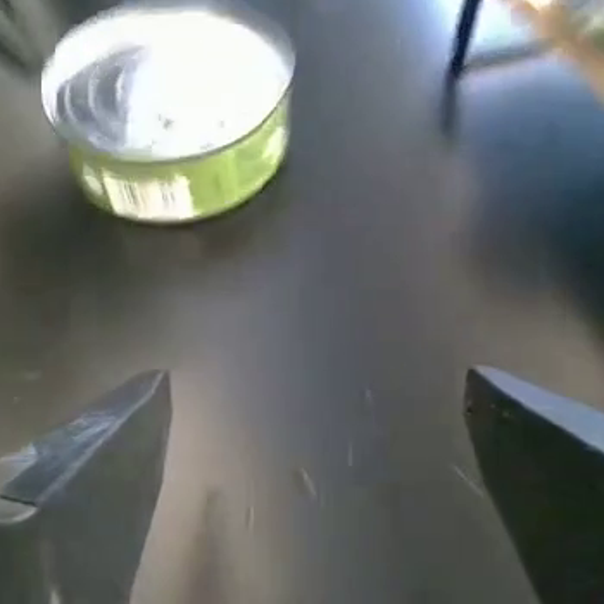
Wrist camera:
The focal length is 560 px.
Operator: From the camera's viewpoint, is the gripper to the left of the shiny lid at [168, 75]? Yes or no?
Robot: No
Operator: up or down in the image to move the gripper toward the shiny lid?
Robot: Up
